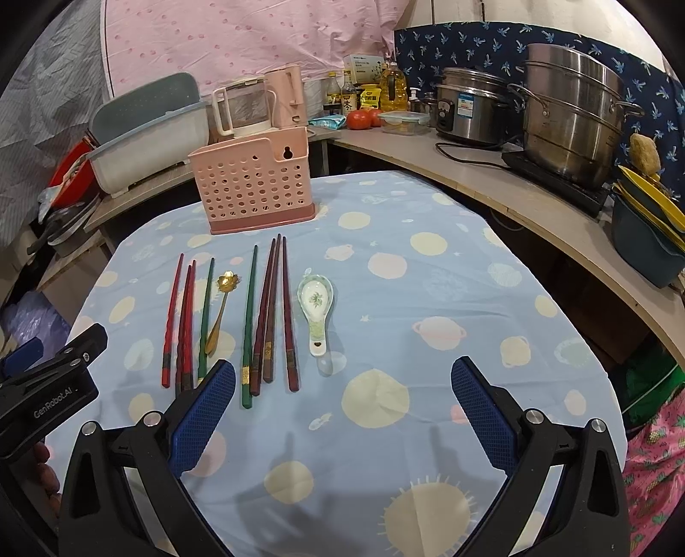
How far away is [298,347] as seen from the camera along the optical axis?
0.779 feet

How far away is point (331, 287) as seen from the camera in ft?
0.962

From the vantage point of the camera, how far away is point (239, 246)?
1.218 feet

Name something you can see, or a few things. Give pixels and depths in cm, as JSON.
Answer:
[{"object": "gold flower spoon", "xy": [220, 308], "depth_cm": 27.9}, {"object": "white ceramic spoon", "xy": [316, 310], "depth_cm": 26.9}]

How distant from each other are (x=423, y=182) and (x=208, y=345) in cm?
50.3

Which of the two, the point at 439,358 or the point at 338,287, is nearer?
the point at 439,358

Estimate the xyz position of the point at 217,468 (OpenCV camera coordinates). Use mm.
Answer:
(-98, 138, 152)

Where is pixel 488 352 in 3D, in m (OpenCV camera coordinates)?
(0.135, 0.060, 0.218)

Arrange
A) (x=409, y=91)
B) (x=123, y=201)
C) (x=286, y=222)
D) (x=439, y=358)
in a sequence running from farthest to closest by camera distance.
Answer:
(x=409, y=91) > (x=123, y=201) > (x=286, y=222) > (x=439, y=358)

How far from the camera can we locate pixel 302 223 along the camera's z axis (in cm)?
40.3

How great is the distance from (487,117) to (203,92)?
0.971m

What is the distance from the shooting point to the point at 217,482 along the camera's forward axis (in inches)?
5.62

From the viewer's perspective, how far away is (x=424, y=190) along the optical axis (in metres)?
0.492

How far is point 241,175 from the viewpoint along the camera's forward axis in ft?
1.138

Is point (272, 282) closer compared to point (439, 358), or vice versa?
point (439, 358)

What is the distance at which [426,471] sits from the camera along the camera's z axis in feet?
0.486

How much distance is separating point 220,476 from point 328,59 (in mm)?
1363

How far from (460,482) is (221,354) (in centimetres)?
23.4
